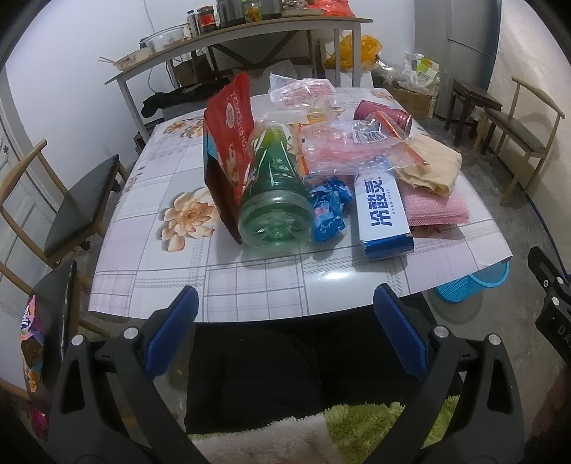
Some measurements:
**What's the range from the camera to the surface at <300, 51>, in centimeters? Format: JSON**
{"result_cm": 132.0}

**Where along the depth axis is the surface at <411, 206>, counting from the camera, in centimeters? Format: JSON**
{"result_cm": 21.0}

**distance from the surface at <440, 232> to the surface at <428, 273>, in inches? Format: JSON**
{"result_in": 2.4}

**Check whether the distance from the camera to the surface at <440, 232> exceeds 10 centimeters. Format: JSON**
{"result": true}

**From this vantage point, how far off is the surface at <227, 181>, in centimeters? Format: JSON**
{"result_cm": 17.2}

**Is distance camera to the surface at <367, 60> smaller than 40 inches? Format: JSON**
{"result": false}

